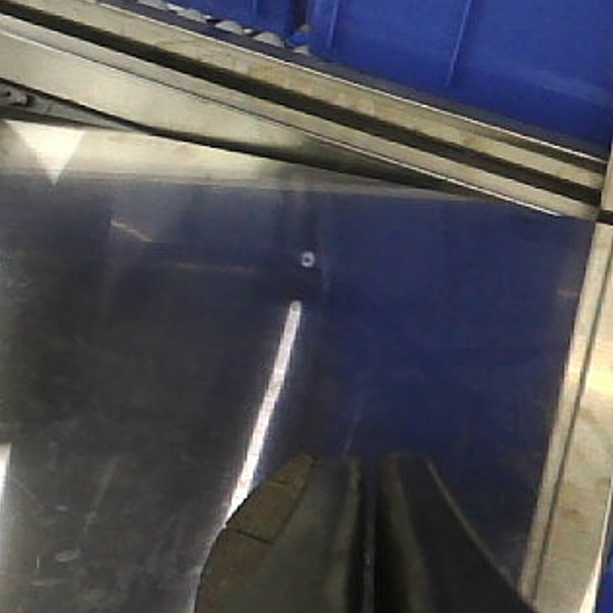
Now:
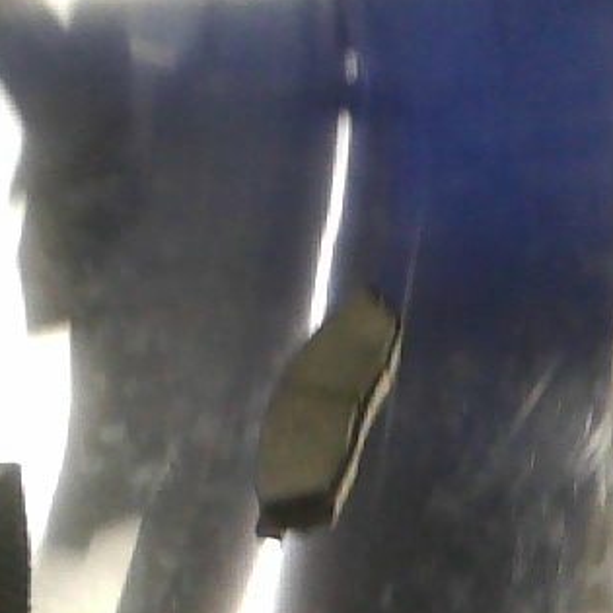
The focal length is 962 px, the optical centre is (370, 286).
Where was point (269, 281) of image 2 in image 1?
[220, 437]
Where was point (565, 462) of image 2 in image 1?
out of view
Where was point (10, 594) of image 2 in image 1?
on the gripper
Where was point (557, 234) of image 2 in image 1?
[482, 429]
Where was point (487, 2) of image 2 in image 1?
[440, 226]
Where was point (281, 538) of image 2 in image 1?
out of view
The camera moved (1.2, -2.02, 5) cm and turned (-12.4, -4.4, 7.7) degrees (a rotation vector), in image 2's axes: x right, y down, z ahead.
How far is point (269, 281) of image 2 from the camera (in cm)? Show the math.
Same point in image 1: (220, 437)
Lens distortion: small
Without the rotation = (220, 437) rotated by (12.4, 4.4, -7.7) degrees = (304, 241)
Shift in y = 241 - 281 = -40 px
Pixels from centre = 241 - 286 = -45 px
Depth = (focal length · move down - pixels from centre · move ahead) / shift = (962 · (-2.02) - (-45) · 5) / (-40) = (-1943.24 - (-225)) / (-40) = -1718.24 / (-40) = 43.0 cm
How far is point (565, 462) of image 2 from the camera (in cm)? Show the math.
Same point in image 1: out of view, so can't triangulate
Depth ≈ 35.0 cm
